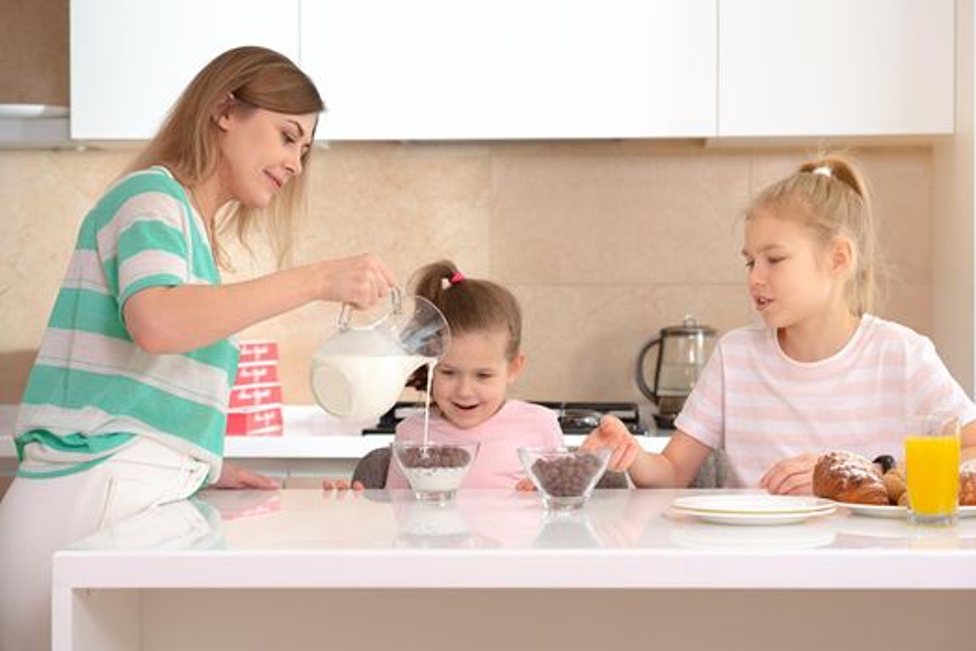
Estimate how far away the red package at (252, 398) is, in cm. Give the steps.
Endpoints: (229, 398), (282, 392)
Physical size ≈ 12.8 cm
Size in the image = sqrt((282 - 229)^2 + (398 - 392)^2) = 53 px
Focal length ≈ 2020 px
Distance from the camera = focal length * physical size / size in the image = 2020 * 12.8 / 53 = 487.8 cm
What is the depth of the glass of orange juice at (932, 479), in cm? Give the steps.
Endpoints: (932, 435), (934, 523)
Physical size ≈ 11.6 cm
Size in the image = sqrt((934 - 932)^2 + (523 - 435)^2) = 88 px
Distance from the camera = focal length * physical size / size in the image = 2020 * 11.6 / 88 = 266.3 cm
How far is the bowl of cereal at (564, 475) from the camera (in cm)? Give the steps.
Endpoints: (519, 455), (610, 455)
Physical size ≈ 12.7 cm
Size in the image = 610 - 519 = 91 px
Distance from the camera = focal length * physical size / size in the image = 2020 * 12.7 / 91 = 281.9 cm
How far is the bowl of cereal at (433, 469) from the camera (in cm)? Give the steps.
Endpoints: (393, 452), (473, 452)
Physical size ≈ 11.8 cm
Size in the image = 473 - 393 = 80 px
Distance from the camera = focal length * physical size / size in the image = 2020 * 11.8 / 80 = 297.9 cm
